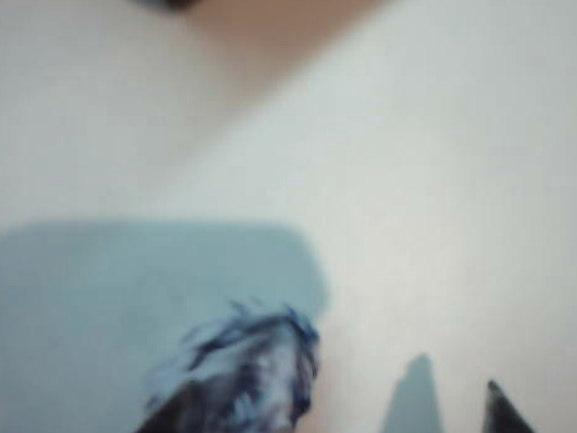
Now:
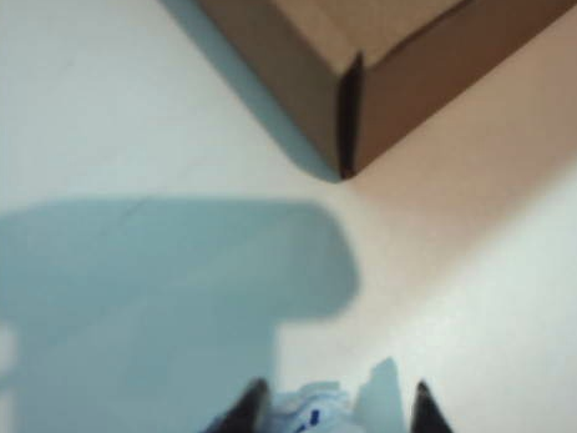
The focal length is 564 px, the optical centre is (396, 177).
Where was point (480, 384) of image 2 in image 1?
[312, 176]
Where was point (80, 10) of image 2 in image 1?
out of view
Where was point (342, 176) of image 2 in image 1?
[175, 4]
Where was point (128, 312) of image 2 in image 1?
out of view
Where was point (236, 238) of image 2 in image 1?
[81, 64]
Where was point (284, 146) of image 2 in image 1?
out of view
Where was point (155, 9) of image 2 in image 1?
out of view
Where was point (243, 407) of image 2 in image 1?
on the gripper
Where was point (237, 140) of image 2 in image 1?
out of view
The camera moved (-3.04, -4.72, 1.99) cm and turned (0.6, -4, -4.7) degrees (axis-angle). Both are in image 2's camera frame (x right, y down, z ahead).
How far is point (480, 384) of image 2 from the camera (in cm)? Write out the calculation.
In image 1: (312, 176)
Lens distortion: small
Without the rotation = (312, 176) rotated by (-0.6, 4, 4.7) degrees = (352, 177)
Disparity in y = 177 - 384 = -207 px
Pixels from centre = 177 - 177 = 0 px
Depth = (focal length * move down - pixels from centre * move ahead) / disparity = (564 * (-4.72) - 0 * 1.99) / (-207) = (-2662.08 - 0) / (-207) = -2662.08 / (-207) = 12.9 cm
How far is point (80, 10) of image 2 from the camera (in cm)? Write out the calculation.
In image 1: out of view, so can't triangulate
Depth by eye ≈ 13.8 cm
